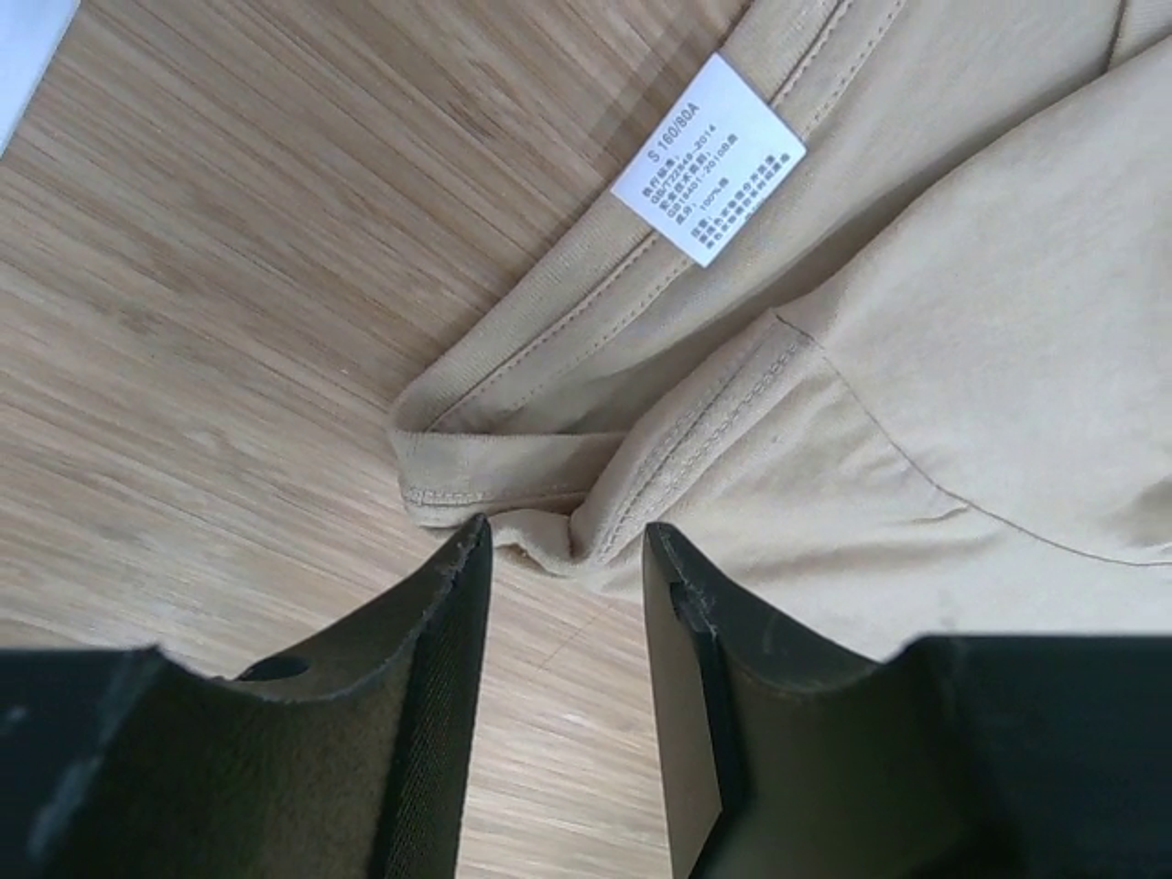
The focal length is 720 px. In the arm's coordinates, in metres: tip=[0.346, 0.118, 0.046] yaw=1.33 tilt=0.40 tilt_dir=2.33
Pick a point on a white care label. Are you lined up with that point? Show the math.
White care label: pixel (722, 151)
Where the gripper would land: (543, 452)
Offset right in the image ≈ 0.039 m
Offset up in the image ≈ 0.068 m
Image right, in the arm's axes = (cos(yaw), sin(yaw)) = (cos(1.33), sin(1.33)) = (0.238, 0.971)
Image up, in the arm's axes = (-sin(yaw), cos(yaw)) = (-0.971, 0.238)
Move = offset right * image right + offset up * image up = 0.039 * (0.238, 0.971) + 0.068 * (-0.971, 0.238) = (-0.057, 0.054) m
New position = tip + move = (0.346, 0.118) + (-0.057, 0.054) = (0.289, 0.172) m
Distance to move = sqrt((-0.057)^2 + 0.054^2) = 0.079 m
Lined up (within 0.02 m)? 0.079 >= 0.02, so no
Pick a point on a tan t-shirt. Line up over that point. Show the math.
Tan t-shirt: pixel (898, 411)
Where the gripper would land: (543, 452)
Offset right in the image ≈ 0.097 m
Offset up in the image ≈ 0.000 m
Image right, in the arm's axes = (cos(yaw), sin(yaw)) = (cos(1.33), sin(1.33)) = (0.238, 0.971)
Image up, in the arm's axes = (-sin(yaw), cos(yaw)) = (-0.971, 0.238)
Move = offset right * image right + offset up * image up = 0.097 * (0.238, 0.971) + 0.000 * (-0.971, 0.238) = (0.023, 0.094) m
New position = tip + move = (0.346, 0.118) + (0.023, 0.094) = (0.369, 0.212) m
Distance to move = sqrt(0.023^2 + 0.094^2) = 0.097 m
Already lined up (within 0.02 m)? 0.097 >= 0.02, so no
